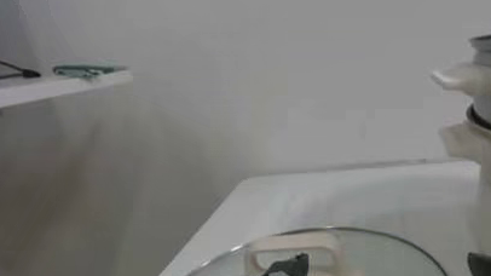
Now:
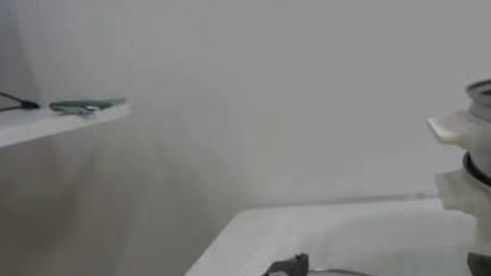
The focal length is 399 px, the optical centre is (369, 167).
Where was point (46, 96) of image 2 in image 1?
[47, 65]
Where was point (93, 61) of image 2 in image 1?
[92, 29]
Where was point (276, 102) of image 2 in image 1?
[277, 68]
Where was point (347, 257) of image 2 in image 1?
[352, 217]
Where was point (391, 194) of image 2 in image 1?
[393, 160]
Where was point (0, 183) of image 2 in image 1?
[5, 156]
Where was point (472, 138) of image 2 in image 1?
[476, 83]
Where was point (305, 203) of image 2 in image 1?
[308, 171]
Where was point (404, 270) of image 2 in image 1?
[408, 227]
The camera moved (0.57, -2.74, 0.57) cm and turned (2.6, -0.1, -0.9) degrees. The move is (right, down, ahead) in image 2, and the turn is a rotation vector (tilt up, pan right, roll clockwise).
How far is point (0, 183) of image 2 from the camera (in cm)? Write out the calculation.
Match in image 1: (5, 156)
Lens distortion: too large to triangulate
Estimated depth ≈ 73.2 cm
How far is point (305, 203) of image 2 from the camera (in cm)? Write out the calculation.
Match in image 1: (308, 171)
Lens distortion: small
Corrected for the turn = (308, 171) rotated by (-2.6, 0.1, 0.9) degrees = (308, 188)
Shift in y = 188 − 203 = -15 px
Pixels from centre = 188 − 167 = 21 px
Depth = (focal length × move down − pixels from centre × move ahead) ÷ shift = (399 × (-2.74) − 21 × 0.57) ÷ (-15) = (-1093.26 − 11.97) ÷ (-15) = -1105.23 ÷ (-15) = 73.7 cm
